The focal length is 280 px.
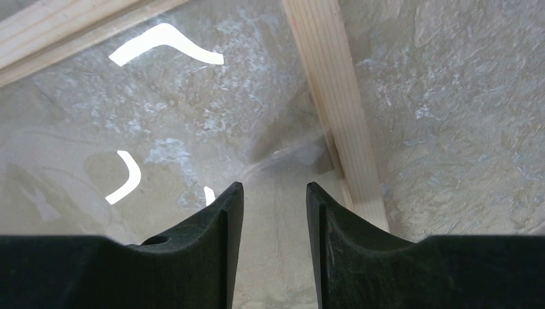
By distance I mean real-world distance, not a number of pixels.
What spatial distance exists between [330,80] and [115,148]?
134 mm

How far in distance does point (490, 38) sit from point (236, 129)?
0.389 feet

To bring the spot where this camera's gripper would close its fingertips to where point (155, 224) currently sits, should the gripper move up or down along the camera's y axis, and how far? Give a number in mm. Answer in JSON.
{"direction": "down", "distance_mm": 33}

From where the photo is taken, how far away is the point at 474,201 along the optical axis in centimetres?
15.3

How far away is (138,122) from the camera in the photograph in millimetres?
157

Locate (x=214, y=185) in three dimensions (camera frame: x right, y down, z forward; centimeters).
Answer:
(-3.9, 1.6, 17.4)

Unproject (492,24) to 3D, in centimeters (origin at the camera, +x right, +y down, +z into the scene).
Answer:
(8.3, -5.2, 10.7)

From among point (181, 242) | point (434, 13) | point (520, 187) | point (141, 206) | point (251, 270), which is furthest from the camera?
point (251, 270)

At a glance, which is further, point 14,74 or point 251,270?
point 251,270

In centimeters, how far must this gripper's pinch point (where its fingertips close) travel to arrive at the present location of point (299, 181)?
2.0

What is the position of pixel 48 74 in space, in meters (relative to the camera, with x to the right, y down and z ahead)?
(-0.123, -0.046, 0.148)

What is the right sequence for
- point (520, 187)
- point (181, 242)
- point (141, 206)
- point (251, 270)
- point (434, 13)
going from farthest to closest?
point (251, 270), point (141, 206), point (520, 187), point (434, 13), point (181, 242)

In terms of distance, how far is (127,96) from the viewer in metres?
0.149

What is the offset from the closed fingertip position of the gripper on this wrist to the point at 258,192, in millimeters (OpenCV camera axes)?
(-11, 5, 23)

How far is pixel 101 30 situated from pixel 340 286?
14.9 centimetres

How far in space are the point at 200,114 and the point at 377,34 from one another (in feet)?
0.306

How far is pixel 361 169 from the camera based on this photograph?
0.150 m

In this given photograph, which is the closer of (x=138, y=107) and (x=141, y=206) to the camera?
(x=138, y=107)

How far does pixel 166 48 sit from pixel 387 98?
106mm

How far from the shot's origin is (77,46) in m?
0.136

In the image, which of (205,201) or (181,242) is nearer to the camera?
(181,242)

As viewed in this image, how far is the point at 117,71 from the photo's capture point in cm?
14.1

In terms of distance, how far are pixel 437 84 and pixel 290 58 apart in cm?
6.6

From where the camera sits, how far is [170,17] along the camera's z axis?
12.3cm

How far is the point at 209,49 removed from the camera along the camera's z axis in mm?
129

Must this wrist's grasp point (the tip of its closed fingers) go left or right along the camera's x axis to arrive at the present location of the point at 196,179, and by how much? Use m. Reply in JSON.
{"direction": "left", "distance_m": 0.049}

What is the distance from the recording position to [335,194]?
16.4cm
